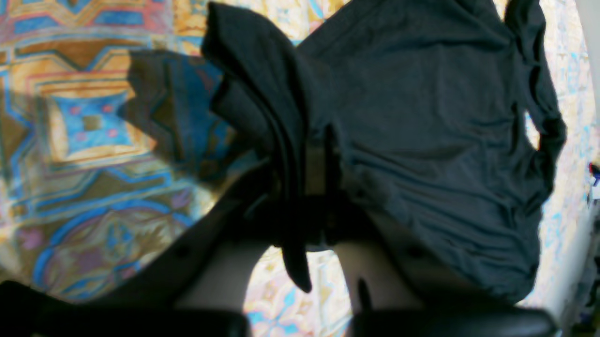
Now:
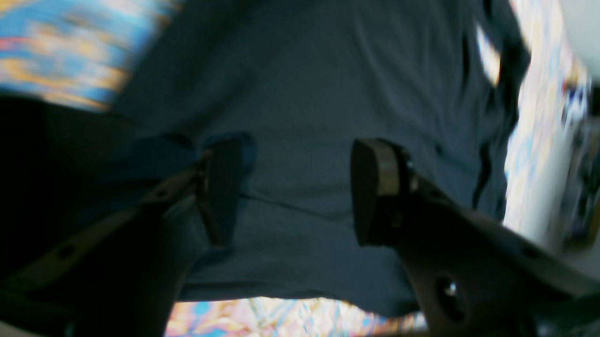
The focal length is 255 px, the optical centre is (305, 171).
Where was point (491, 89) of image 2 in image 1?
[533, 154]
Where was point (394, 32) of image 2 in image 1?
[465, 94]
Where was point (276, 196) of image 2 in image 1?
hidden
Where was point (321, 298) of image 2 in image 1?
hidden
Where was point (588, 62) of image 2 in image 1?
out of view
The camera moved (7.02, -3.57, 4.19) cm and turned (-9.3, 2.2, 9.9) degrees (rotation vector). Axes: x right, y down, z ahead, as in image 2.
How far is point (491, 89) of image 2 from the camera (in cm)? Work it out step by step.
Same point in image 1: (533, 154)
Lens distortion: small
Corrected for the turn = (533, 154) rotated by (9.3, -2.2, -9.9) degrees = (514, 74)
Parallax in x = 514 - 491 = 23 px
Pixels from centre = 514 - 305 = 209 px
Depth = (focal length * move right - pixels from centre * move ahead) / parallax = (255 * 7.02 - 209 * 4.19) / 23 = (1790.1 - 875.71) / 23 = 914.39 / 23 = 39.8 cm
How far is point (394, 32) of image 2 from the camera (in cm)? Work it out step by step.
Same point in image 1: (465, 94)
Lens distortion: small
Corrected for the turn = (465, 94) rotated by (9.3, -2.2, -9.9) degrees = (443, 21)
Parallax in x = 443 - 394 = 49 px
Pixels from centre = 443 - 305 = 138 px
Depth = (focal length * move right - pixels from centre * move ahead) / parallax = (255 * 7.02 - 138 * 4.19) / 49 = (1790.1 - 578.22) / 49 = 1211.88 / 49 = 24.7 cm
